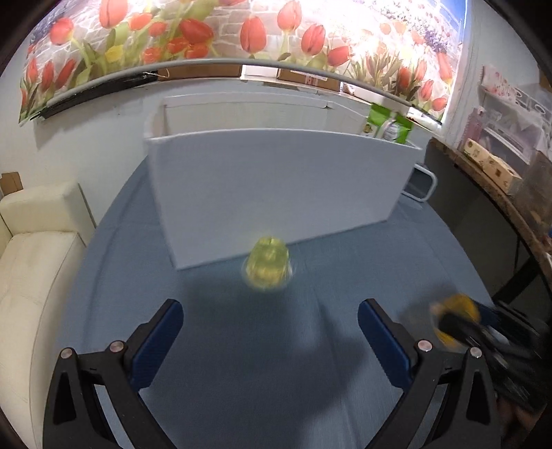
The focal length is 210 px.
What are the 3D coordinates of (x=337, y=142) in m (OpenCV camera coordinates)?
(0.050, -0.074, 0.146)

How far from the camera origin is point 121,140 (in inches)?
17.01

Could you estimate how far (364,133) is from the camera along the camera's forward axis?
256mm

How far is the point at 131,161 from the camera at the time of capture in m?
0.486

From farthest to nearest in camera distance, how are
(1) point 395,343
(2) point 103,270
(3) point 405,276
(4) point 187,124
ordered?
1. (4) point 187,124
2. (3) point 405,276
3. (2) point 103,270
4. (1) point 395,343

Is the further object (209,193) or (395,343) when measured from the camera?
(209,193)

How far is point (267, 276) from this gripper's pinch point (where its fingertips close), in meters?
0.048

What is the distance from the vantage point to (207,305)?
160 mm

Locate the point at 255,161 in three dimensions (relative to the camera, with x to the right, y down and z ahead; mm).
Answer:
(-11, -51, 133)

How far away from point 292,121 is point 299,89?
21.1 cm

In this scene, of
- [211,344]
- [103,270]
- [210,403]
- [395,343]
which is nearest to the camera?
[395,343]

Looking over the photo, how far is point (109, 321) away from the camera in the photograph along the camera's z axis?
12.8 cm

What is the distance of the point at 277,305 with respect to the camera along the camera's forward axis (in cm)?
17.0

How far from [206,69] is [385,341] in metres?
0.625

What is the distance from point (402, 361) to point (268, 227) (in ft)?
0.483

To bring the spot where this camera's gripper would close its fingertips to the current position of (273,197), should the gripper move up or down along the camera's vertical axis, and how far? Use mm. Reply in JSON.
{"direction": "up", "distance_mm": 66}

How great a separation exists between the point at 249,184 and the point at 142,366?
0.126 meters

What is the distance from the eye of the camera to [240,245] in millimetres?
188

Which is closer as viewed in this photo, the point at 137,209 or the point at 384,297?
the point at 384,297

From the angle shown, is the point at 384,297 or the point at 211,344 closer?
the point at 211,344

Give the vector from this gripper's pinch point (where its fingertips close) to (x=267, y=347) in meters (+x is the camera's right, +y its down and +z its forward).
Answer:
(-0.003, 0.046, 0.013)

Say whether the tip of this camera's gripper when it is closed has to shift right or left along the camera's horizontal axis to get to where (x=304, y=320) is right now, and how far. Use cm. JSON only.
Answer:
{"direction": "right", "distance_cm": 2.6}

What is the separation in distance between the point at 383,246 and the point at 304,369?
179mm

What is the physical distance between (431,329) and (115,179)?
795mm

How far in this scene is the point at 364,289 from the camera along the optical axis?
0.191m

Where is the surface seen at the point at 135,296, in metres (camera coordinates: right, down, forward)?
(-0.119, 0.049, 0.151)

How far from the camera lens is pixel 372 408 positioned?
111mm
